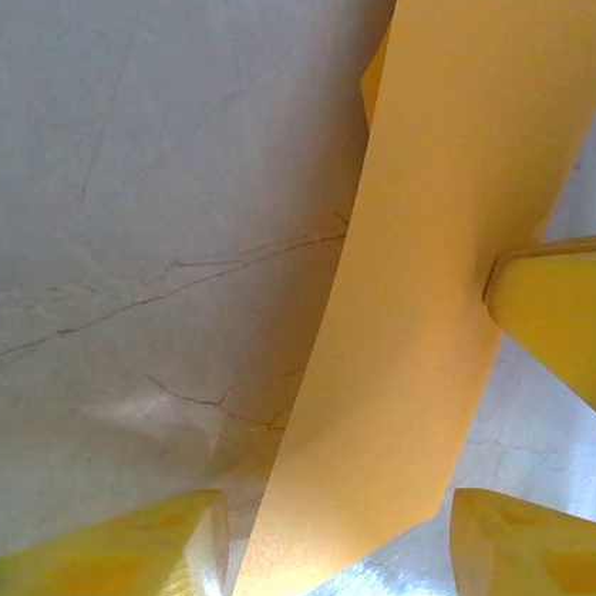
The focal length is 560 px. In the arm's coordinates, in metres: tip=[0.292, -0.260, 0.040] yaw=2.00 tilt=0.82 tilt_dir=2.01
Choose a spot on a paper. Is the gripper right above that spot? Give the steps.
Paper: pixel (504, 56)
Spot straight below the gripper: (252, 458)
Gap right in the picture ≈ 0.070 m
Gap up in the picture ≈ 0.069 m
Picture right, in the arm's axes = (cos(yaw), sin(yaw)) = (cos(2.00), sin(2.00)) = (-0.416, 0.909)
Picture up, in the arm's axes = (-sin(yaw), cos(yaw)) = (-0.909, -0.416)
Move = gap right × picture right + gap up × picture up = 0.070 × (-0.416, 0.909) + 0.069 × (-0.909, -0.416) = (-0.092, 0.035) m
Goal = tip + move = (0.292, -0.260) + (-0.092, 0.035) = (0.200, -0.225) m
Distance to move = √((-0.092)² + 0.035²) = 0.098 m
Lined up (within 0.02 m)? 0.098 ≥ 0.02, so no
